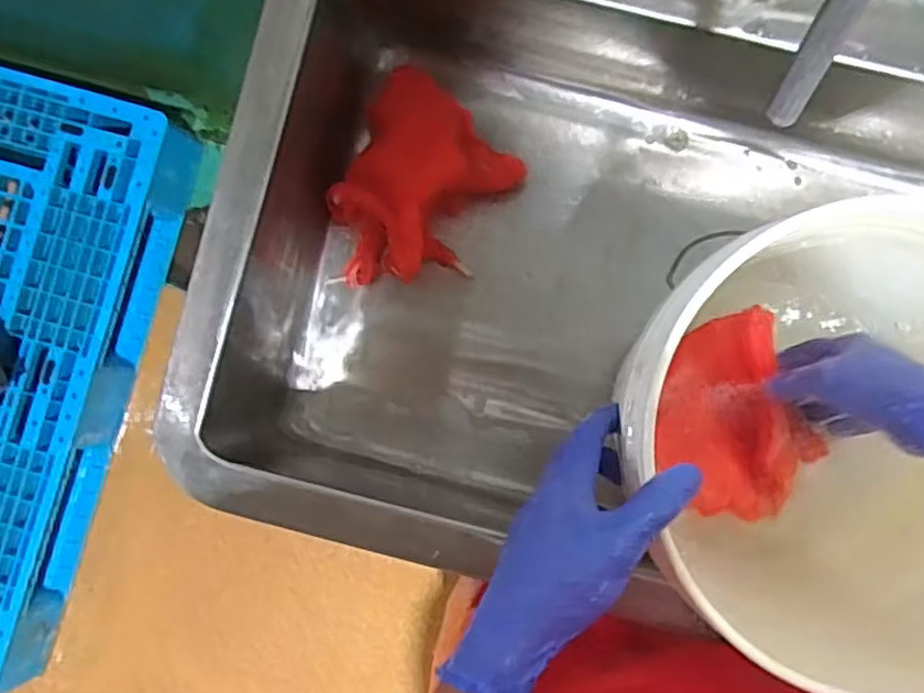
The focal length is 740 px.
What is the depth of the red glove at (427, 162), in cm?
71.9
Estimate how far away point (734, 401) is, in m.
0.612
